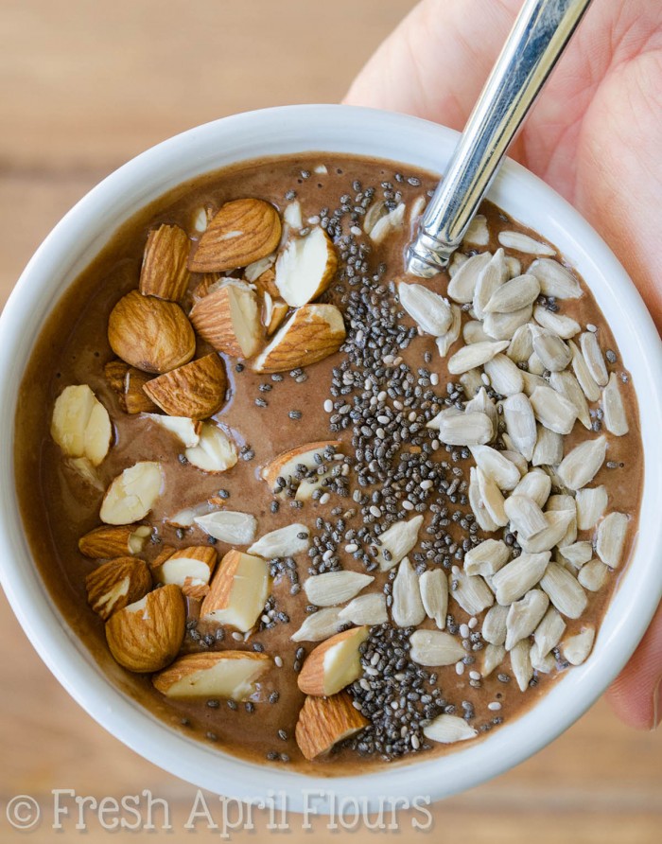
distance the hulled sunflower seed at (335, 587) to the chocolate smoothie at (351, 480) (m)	0.019
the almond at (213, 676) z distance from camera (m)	0.223
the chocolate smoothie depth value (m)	0.225
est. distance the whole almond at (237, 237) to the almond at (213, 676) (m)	0.077
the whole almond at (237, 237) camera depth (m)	0.223
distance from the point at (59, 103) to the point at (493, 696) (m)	0.162
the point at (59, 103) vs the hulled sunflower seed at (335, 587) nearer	hulled sunflower seed at (335, 587)
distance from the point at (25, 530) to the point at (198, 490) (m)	0.031
